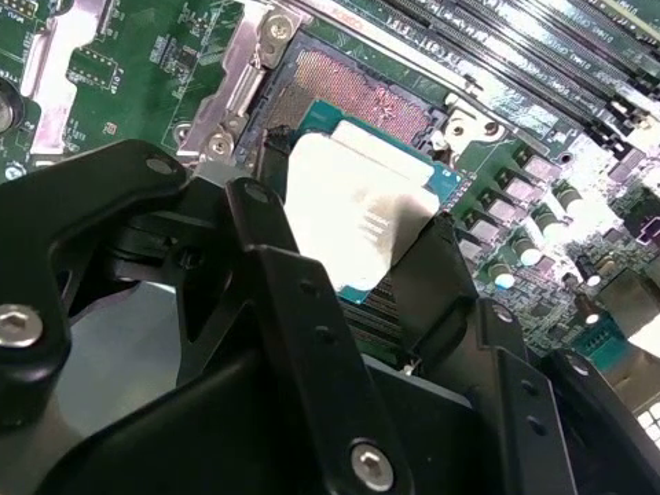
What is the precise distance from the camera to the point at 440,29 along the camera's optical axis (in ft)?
0.566

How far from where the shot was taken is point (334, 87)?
0.598 feet

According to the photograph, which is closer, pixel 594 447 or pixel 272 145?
pixel 594 447

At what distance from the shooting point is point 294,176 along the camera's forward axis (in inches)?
5.55

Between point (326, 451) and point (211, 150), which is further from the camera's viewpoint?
point (211, 150)

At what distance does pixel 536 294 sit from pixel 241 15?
16.7 centimetres

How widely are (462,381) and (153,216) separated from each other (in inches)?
2.60

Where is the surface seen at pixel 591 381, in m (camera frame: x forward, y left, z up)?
(0.113, -0.053, -0.027)

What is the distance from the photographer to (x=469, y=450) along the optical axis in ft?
0.275

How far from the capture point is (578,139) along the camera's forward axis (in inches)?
7.77

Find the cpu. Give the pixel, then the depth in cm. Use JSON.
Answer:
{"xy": [355, 202], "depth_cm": 14.7}

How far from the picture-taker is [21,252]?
0.070 meters

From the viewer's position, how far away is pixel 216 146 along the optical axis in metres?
0.191

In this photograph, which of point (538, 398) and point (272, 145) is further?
point (272, 145)

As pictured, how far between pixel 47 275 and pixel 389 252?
0.104m

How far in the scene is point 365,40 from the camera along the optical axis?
0.175m

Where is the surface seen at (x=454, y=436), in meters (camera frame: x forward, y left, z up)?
(0.085, -0.019, -0.029)

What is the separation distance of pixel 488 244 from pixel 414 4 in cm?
9.9
